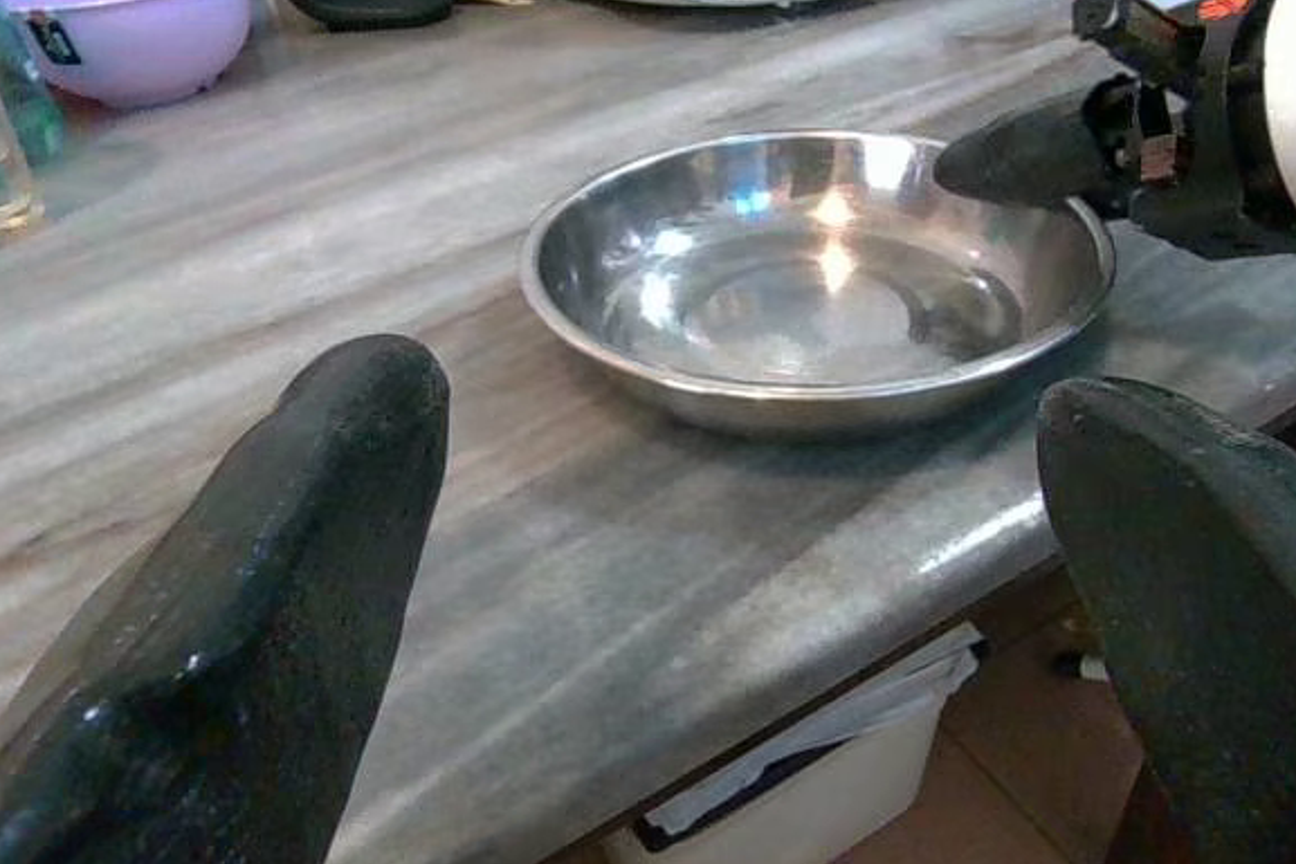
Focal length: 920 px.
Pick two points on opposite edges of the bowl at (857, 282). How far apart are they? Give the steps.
Actual span ≈ 13.9 cm
Opposite edges: (519, 282), (1112, 282)
Span in the image = 1112 − 519 = 593 px
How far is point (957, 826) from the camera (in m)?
0.822
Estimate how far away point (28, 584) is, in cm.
19.5
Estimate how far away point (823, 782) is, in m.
0.692
